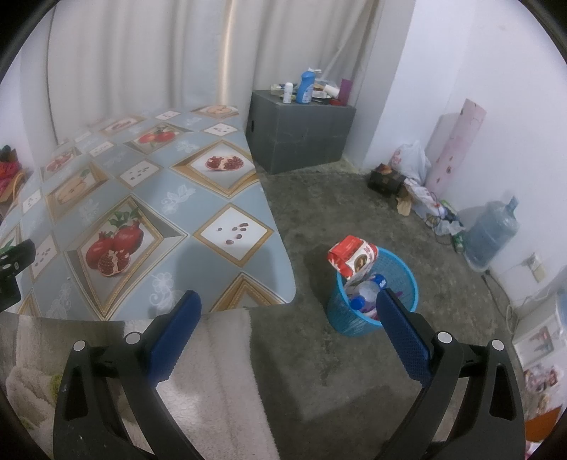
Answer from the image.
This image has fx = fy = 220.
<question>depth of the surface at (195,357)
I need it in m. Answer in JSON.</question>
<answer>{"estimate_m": 0.214}</answer>
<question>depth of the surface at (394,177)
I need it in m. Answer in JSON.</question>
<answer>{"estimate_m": 1.072}</answer>
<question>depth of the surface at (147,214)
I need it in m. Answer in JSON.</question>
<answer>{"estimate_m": 0.264}</answer>
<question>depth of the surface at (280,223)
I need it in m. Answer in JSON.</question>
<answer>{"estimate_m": 0.880}</answer>
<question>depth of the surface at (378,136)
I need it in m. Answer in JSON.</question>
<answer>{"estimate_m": 1.123}</answer>
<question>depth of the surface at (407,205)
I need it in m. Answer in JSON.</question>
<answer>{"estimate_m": 1.089}</answer>
